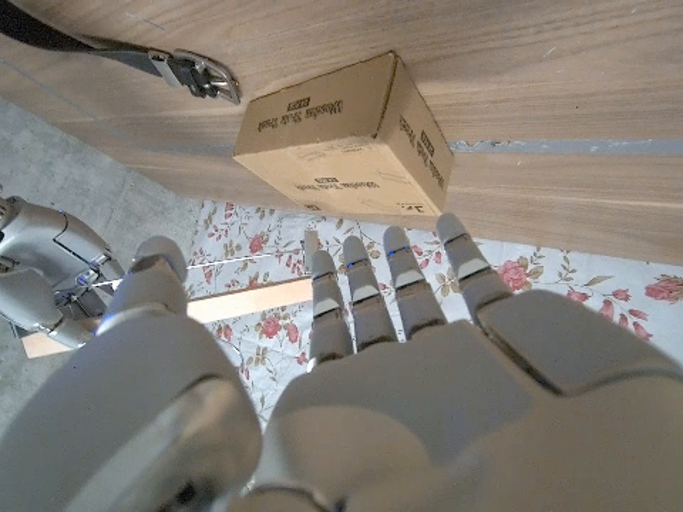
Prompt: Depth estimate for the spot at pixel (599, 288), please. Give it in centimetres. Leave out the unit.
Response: 47.3

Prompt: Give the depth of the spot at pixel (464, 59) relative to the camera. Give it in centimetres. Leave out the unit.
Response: 24.7

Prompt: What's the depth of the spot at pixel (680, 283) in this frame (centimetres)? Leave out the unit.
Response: 43.6

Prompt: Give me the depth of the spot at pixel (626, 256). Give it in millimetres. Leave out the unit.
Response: 460

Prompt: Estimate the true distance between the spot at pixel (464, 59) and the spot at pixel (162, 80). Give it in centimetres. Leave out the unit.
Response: 36.6

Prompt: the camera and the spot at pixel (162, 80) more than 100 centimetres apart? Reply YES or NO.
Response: NO

